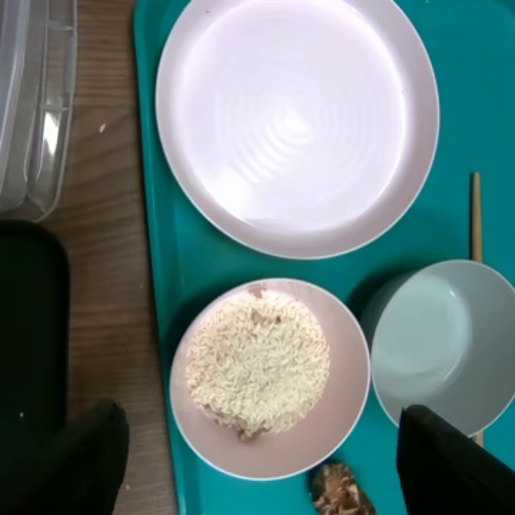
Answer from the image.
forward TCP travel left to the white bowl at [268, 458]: 13 cm
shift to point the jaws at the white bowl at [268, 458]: right 0 cm / down 17 cm
